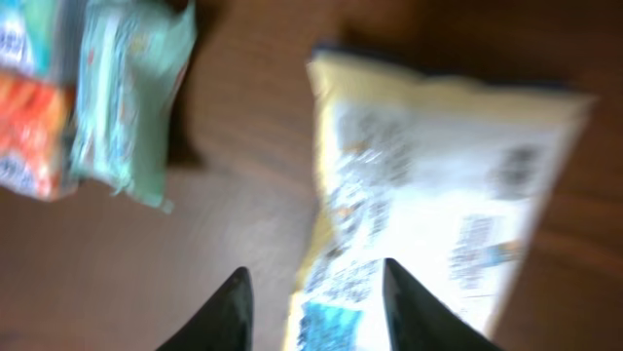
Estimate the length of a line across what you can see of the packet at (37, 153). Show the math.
True size ≈ 7.5 cm
Opposite edges: (37, 82), (37, 198)
Size in pixels = 198 − 82 = 116 px
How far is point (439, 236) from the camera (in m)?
0.201
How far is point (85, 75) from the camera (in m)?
0.174
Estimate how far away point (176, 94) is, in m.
0.203
